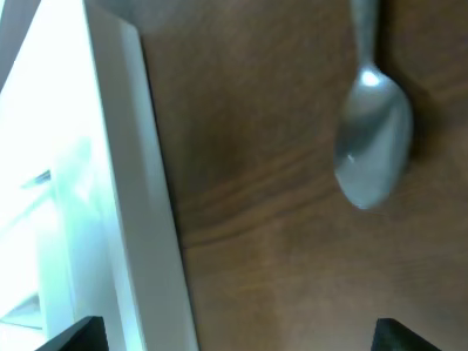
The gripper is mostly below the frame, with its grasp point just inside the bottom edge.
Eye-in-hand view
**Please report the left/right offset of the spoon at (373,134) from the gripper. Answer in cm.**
Right: 4 centimeters

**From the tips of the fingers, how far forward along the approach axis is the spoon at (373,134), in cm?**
5 centimeters

